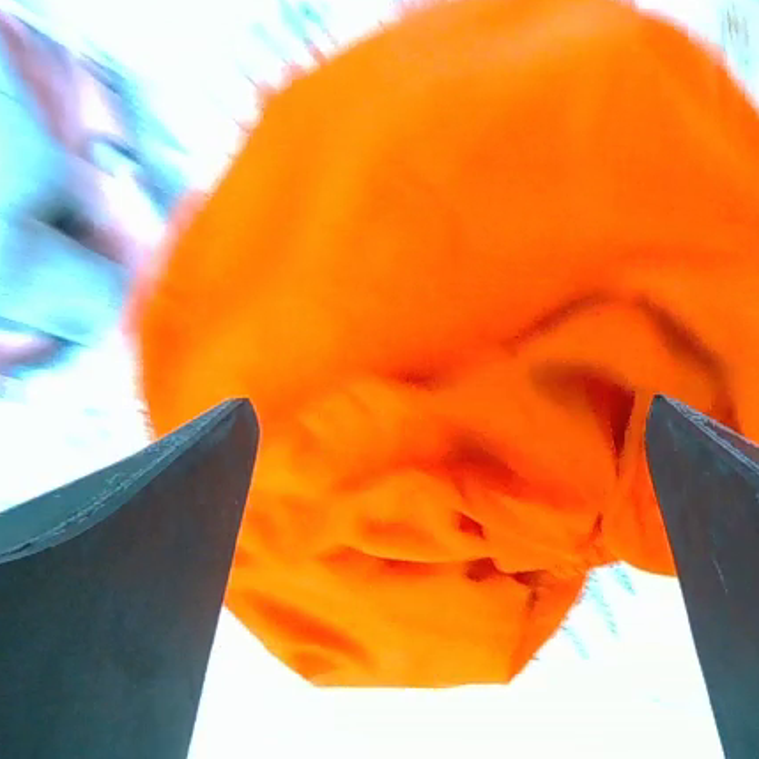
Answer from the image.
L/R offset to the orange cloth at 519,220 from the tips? Right 2.3 cm.
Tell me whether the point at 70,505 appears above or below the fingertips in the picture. Below.
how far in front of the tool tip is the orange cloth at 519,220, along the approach 9.5 cm.
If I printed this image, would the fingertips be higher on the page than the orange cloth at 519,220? No.
